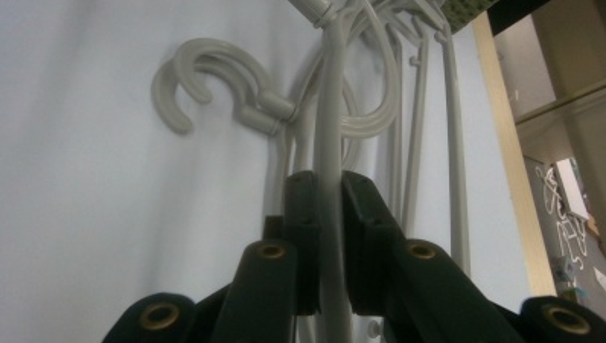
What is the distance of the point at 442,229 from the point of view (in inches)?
11.66

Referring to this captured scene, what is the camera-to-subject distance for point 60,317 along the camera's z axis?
143 millimetres

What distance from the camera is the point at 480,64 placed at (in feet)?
1.463

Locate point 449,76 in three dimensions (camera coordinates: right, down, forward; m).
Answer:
(0.162, -0.104, 0.370)

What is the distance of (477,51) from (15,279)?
52.2cm

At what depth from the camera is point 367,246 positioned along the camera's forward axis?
7.6 centimetres

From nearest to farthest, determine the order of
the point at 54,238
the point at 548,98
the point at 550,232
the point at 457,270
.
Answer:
the point at 457,270, the point at 54,238, the point at 548,98, the point at 550,232

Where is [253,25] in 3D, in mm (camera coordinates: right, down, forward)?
(-39, -115, 260)

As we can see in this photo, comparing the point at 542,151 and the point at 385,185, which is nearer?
the point at 385,185

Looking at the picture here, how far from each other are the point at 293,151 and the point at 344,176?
0.425ft

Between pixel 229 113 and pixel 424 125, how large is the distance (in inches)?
7.99

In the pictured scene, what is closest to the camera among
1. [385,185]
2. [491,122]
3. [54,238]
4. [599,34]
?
[54,238]

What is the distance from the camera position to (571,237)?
6.049ft

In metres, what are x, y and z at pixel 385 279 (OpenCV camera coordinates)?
(0.019, 0.025, 0.076)

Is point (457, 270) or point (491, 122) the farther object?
point (491, 122)

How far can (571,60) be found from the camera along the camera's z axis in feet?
4.848

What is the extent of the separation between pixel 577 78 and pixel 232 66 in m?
1.744

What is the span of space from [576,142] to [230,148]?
66.49 inches

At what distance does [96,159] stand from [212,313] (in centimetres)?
14.8

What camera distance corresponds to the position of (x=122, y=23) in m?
0.204

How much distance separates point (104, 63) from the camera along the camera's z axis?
7.48 inches

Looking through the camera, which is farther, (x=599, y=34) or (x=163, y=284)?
(x=599, y=34)

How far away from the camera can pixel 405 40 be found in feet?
1.211
